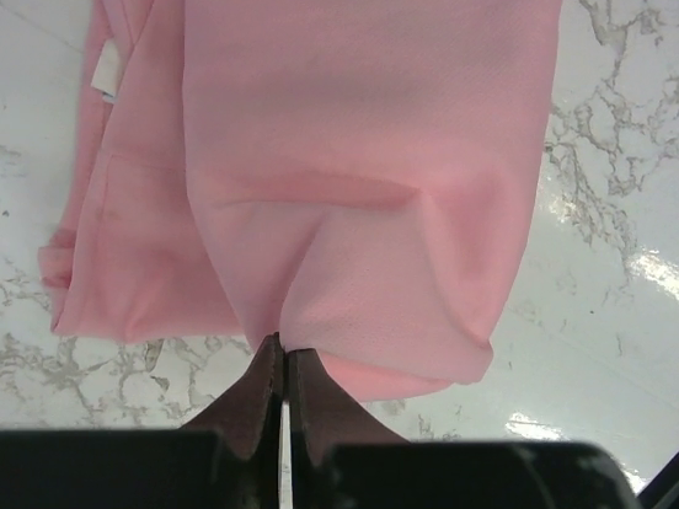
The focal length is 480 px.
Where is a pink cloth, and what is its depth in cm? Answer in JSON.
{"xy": [308, 167], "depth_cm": 17.5}
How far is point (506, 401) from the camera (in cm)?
27.1
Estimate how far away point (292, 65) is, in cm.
17.7
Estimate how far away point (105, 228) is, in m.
0.224
